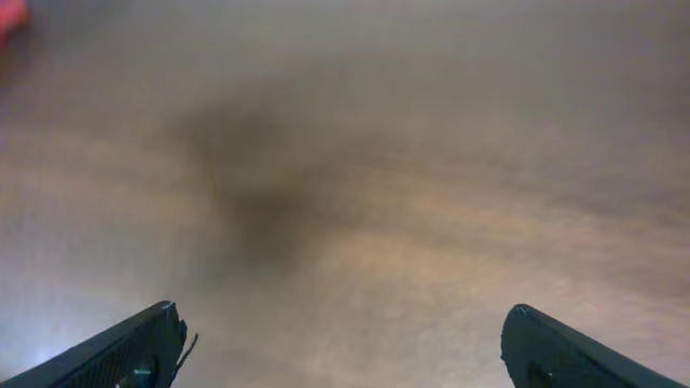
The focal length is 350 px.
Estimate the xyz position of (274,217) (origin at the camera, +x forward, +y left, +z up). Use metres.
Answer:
(0.332, 0.064, -0.023)

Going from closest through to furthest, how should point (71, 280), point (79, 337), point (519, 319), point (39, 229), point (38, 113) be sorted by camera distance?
point (519, 319), point (79, 337), point (71, 280), point (39, 229), point (38, 113)

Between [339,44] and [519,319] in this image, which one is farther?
[339,44]

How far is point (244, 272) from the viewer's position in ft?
1.02

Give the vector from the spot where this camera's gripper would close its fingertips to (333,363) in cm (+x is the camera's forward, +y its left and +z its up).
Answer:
(17.7, 0.6, -9.8)

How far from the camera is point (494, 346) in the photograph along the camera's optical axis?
26.4cm

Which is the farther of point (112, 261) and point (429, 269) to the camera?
point (112, 261)

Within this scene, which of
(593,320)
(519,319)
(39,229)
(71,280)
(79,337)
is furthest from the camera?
(39,229)

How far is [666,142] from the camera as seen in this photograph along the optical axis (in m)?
0.32

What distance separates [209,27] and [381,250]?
1.247ft

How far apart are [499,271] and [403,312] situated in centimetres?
8.7

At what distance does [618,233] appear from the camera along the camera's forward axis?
0.951 ft

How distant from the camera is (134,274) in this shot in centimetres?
32.3

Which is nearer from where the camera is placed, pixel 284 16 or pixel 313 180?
pixel 313 180

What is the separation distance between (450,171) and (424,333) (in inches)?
5.82

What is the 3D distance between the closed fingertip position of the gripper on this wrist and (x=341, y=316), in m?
0.20

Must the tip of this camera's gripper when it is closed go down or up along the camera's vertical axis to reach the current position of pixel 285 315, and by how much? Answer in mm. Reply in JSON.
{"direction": "down", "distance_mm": 67}

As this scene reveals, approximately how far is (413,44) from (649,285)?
323 millimetres

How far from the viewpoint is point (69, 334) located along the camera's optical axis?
0.30 m

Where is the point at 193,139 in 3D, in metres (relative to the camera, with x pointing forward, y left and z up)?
(0.384, 0.163, 0.059)

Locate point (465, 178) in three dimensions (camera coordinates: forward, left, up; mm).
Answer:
(327, -116, 13)

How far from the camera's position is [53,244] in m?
0.35

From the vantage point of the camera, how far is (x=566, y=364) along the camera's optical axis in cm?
7.0

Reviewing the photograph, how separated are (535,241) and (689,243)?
118mm

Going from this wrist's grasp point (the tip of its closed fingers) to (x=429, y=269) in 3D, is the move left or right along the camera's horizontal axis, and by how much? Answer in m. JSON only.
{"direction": "right", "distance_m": 0.074}

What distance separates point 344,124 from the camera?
37.0cm

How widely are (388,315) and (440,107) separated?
21.7 cm
